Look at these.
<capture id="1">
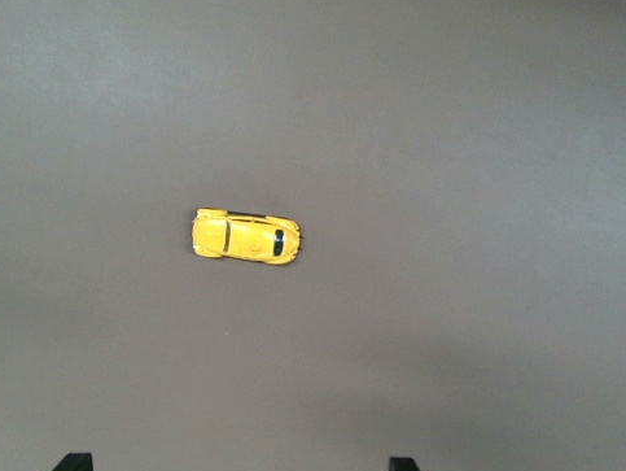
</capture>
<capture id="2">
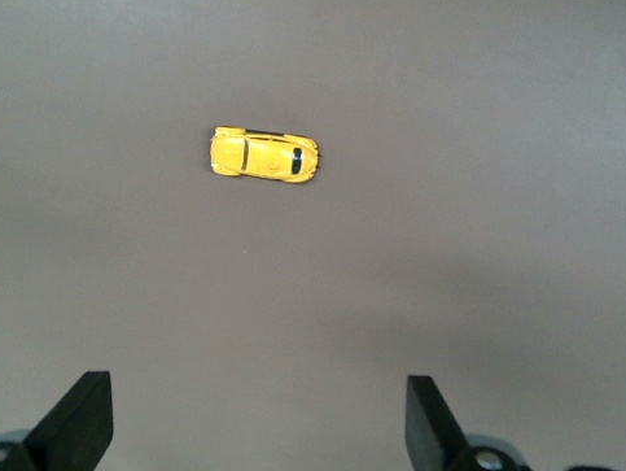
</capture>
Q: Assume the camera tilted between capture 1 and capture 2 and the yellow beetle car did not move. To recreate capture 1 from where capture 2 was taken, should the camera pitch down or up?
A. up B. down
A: A. up
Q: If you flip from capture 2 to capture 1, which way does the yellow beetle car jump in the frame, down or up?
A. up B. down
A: B. down
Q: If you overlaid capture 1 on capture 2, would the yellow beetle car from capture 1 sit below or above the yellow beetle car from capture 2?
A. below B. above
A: A. below
